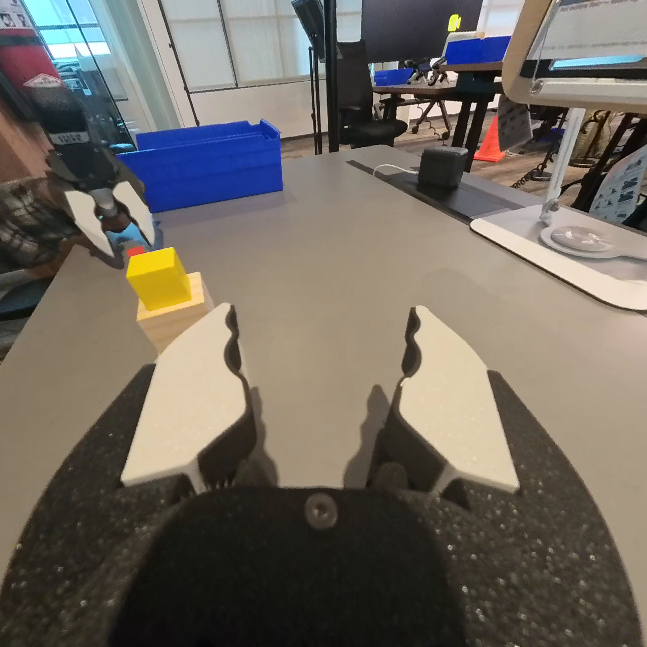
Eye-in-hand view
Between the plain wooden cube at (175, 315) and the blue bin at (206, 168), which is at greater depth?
The blue bin sits farther back.
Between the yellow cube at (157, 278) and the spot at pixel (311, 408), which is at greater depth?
The spot at pixel (311, 408) sits farther back.
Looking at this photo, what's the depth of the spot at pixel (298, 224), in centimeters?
45 cm, roughly.
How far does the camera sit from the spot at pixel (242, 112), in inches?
I'd estimate 166 in.
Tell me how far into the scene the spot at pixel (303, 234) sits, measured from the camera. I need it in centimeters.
Its depth is about 42 cm.
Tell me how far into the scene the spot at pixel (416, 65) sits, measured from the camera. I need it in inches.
It's roughly 139 in from the lens.
